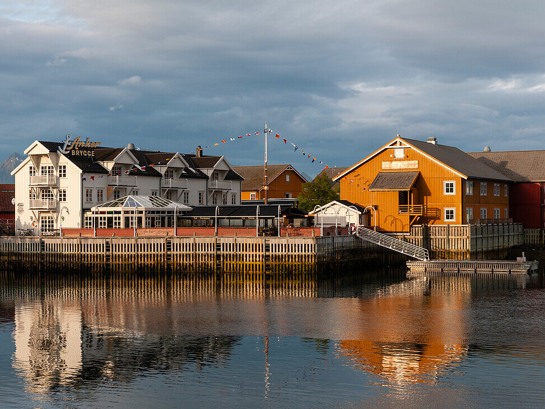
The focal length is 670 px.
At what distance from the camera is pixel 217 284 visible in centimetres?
5140

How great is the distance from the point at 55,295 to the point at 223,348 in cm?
2328

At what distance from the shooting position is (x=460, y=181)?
6652 cm

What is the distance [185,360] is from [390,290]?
23.9 m

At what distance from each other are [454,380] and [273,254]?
33198 millimetres

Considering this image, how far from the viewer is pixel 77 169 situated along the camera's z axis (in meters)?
70.1

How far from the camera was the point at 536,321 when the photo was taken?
33994 millimetres

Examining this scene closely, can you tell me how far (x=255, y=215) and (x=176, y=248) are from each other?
315 inches

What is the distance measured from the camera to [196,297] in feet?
145

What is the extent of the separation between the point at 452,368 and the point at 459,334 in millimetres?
6336

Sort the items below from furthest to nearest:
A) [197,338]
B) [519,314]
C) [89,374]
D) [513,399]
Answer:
[519,314], [197,338], [89,374], [513,399]

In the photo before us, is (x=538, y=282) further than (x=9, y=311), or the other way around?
(x=538, y=282)

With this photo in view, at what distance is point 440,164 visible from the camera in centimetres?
6756

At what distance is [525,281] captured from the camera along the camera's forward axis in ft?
170

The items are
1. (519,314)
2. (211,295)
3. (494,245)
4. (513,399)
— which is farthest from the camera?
(494,245)

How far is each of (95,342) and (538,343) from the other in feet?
63.8

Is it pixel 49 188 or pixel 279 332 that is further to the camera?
pixel 49 188

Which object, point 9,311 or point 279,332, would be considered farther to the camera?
point 9,311

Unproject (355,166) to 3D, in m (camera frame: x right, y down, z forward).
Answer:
(8.88, -4.05, 71.59)

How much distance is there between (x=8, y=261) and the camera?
2582 inches

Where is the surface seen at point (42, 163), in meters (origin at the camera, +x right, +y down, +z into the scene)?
(-24.51, -4.41, 72.37)

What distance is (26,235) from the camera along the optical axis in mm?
69443

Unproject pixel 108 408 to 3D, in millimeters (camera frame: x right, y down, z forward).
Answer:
(-5199, 6457, 21418)
